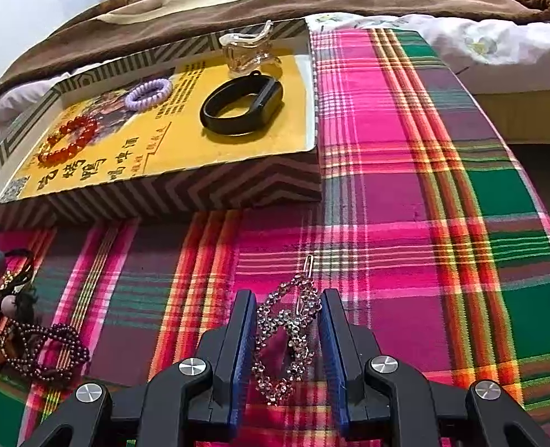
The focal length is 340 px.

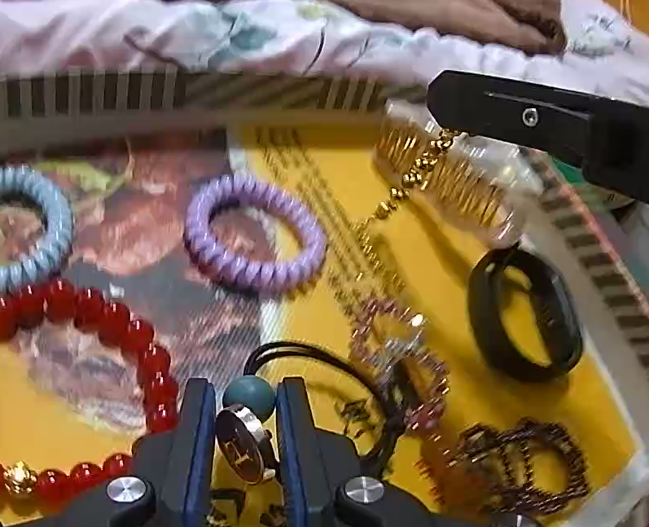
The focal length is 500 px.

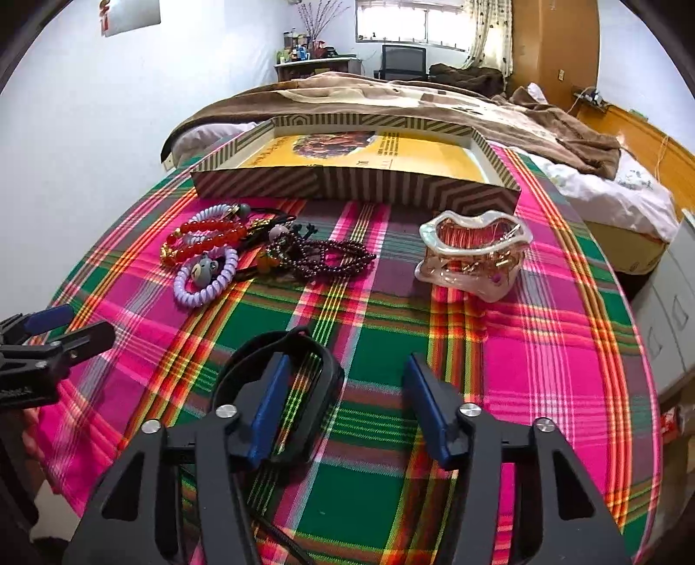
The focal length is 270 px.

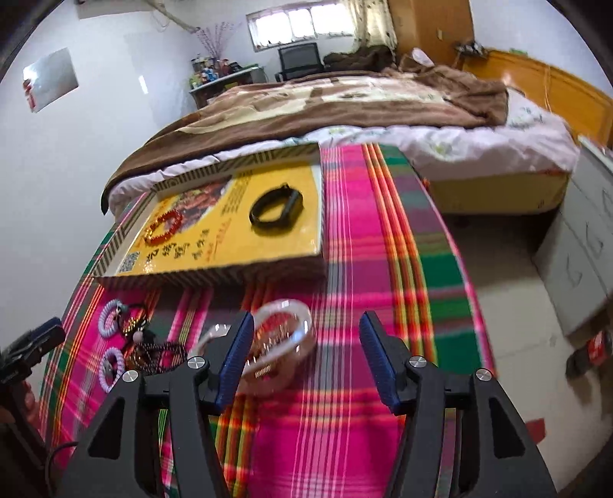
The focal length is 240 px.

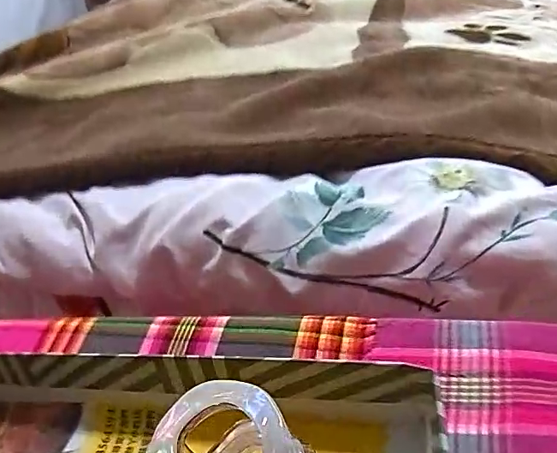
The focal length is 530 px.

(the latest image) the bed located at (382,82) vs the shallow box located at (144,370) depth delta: 16.1 in.
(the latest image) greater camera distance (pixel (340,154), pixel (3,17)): Pixel (3,17).
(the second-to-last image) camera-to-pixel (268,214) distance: 10.9 in.
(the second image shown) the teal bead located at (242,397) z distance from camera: 4.7 in.
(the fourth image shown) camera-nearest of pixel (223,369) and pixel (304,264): Pixel (223,369).
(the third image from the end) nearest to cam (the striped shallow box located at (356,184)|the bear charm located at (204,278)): The bear charm.
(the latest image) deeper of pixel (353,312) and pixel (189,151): Pixel (189,151).
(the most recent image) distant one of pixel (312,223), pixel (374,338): Pixel (312,223).
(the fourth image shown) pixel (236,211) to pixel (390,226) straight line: 7.5 in.
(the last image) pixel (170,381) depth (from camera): 7.9 in.
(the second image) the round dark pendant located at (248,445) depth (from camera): 4.5 in.
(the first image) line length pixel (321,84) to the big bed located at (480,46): 16.4 in.
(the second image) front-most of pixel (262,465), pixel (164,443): Pixel (164,443).
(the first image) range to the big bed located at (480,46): 18.1 in.
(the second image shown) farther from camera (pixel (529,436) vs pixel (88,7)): Pixel (88,7).
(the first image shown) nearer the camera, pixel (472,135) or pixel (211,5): Pixel (472,135).
